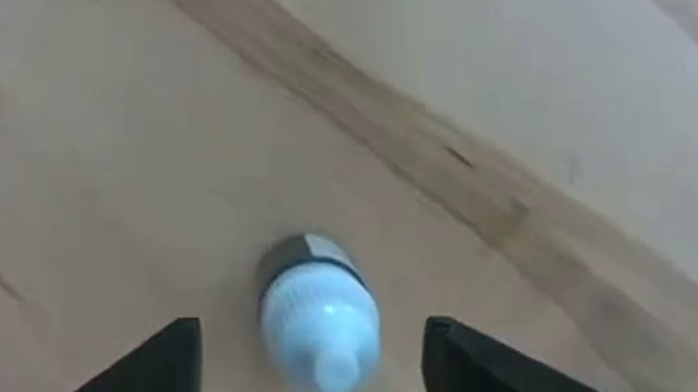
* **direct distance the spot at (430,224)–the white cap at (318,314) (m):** 0.053
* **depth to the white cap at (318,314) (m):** 0.086
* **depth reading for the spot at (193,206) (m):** 0.126
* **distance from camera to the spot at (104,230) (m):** 0.124
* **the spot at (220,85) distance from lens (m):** 0.125
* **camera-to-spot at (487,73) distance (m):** 0.132
